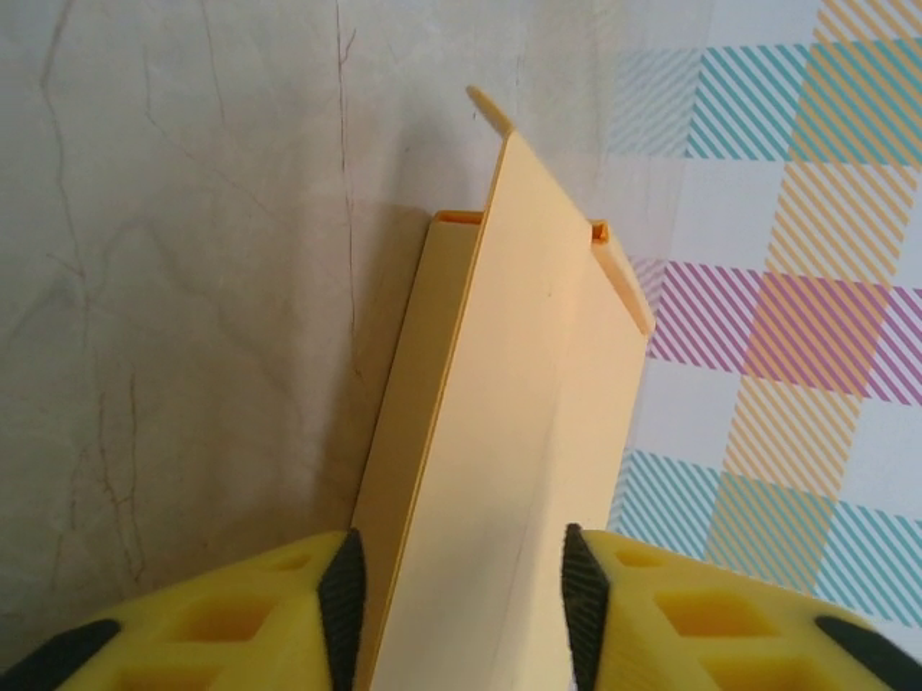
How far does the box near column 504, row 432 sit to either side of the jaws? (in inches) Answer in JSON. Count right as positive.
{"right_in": 0.3}
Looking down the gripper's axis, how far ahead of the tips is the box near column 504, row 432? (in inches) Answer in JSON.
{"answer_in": 0.4}
